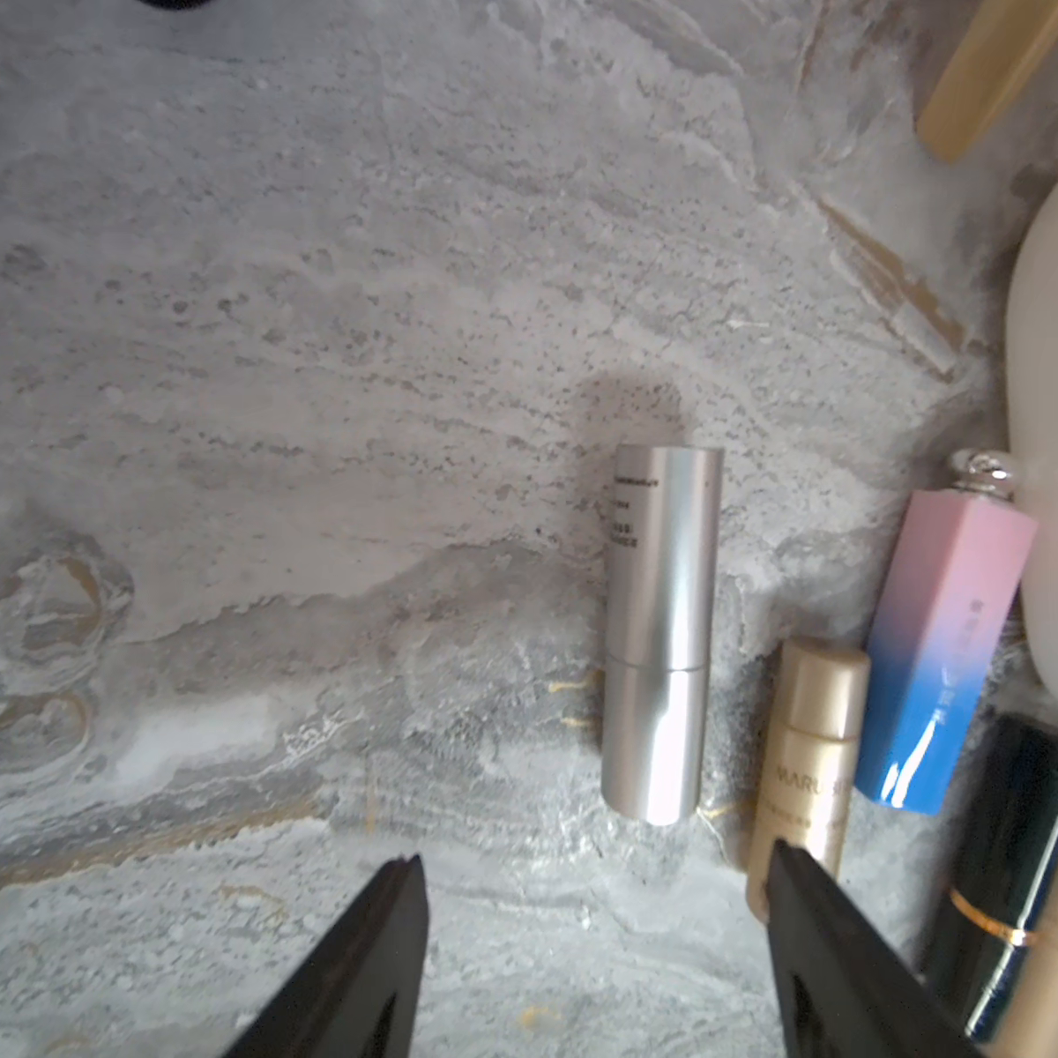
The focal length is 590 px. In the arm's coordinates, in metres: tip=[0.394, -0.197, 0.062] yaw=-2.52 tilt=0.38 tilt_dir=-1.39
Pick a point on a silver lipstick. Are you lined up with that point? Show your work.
Silver lipstick: at (657, 632)
Spot straight below the gripper: (563, 741)
Error right in the image ≈ 0.016 m
Error up in the image ≈ 0.031 m
Image right, in the arm's axes = (cos(yaw), sin(yaw)) = (cos(-2.52), sin(-2.52)) = (-0.813, -0.582)
Image up, in the arm's axes = (-sin(yaw), cos(yaw)) = (0.582, -0.813)
Move = error right × image right + error up × image up = 0.016 × (-0.813, -0.582) + 0.031 × (0.582, -0.813) = (0.005, -0.035) m
Target = tip + move = (0.394, -0.197) + (0.005, -0.035) = (0.399, -0.232) m
Distance to move = √(0.005² + (-0.035)²) = 0.035 m
Lined up (within 0.02 m)? 0.035 ≥ 0.02, so no
